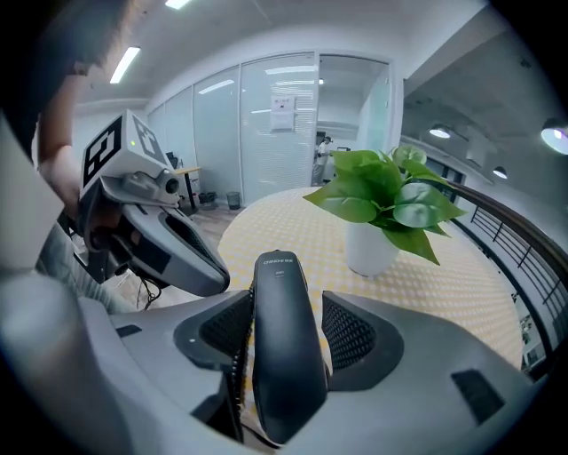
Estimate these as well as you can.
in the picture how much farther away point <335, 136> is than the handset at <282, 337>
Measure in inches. 132.1 in.
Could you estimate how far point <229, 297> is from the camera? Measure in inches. 3.1 in.
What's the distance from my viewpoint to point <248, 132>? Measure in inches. 64.9 in.
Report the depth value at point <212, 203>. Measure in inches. 84.2 in.
